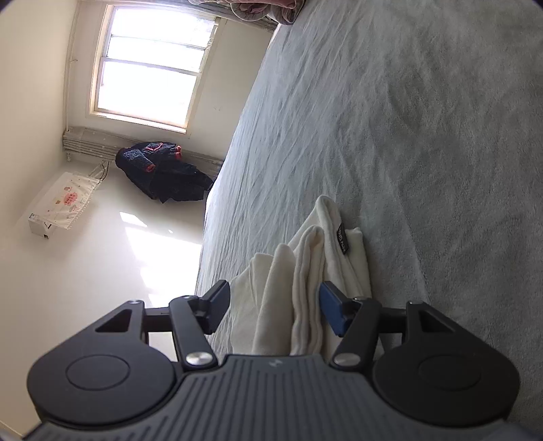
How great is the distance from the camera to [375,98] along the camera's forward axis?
0.596ft

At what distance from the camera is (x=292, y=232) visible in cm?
29.5

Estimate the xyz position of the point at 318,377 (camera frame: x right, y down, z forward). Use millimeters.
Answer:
(10, 34, 49)

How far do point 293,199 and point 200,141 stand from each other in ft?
8.772

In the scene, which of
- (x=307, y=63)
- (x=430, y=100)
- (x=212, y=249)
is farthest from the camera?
(x=212, y=249)

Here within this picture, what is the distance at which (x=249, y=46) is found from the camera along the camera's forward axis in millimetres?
1965

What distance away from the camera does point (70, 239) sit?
1.838 meters

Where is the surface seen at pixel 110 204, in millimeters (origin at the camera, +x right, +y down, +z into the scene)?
(-1771, -233, 2332)

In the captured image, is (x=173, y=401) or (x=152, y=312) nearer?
(x=173, y=401)

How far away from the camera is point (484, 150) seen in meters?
0.084

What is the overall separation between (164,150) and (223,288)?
8.941 ft

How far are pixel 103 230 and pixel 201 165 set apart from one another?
1.312m

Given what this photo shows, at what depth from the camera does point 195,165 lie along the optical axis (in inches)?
108.03

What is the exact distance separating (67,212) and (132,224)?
72.4cm

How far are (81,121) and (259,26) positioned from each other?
234.6 cm

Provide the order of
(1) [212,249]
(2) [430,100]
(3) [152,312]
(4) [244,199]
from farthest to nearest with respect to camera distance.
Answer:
(1) [212,249], (4) [244,199], (2) [430,100], (3) [152,312]

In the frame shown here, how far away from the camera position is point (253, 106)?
1.029m

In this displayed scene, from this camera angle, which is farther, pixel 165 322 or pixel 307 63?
pixel 307 63

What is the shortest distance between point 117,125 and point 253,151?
262.7 centimetres

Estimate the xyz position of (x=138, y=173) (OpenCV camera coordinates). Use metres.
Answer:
(-1.470, -0.561, 2.432)

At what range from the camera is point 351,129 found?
21.3cm

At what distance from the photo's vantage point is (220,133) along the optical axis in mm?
2626

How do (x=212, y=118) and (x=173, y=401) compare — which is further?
(x=212, y=118)
